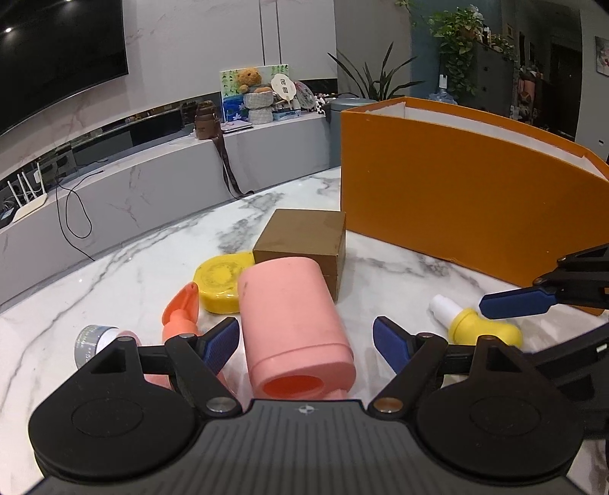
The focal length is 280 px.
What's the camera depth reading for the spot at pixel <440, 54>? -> around 178.3 cm
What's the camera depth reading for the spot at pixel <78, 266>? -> around 91.1 cm
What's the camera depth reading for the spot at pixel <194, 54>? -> around 101.4 cm
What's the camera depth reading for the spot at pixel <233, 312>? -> around 19.7 cm
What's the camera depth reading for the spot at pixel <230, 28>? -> around 102.5 cm
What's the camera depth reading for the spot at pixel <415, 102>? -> around 34.5 cm
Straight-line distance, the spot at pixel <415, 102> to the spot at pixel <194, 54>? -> around 119.2 cm
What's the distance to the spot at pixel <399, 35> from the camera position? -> around 153.3 cm
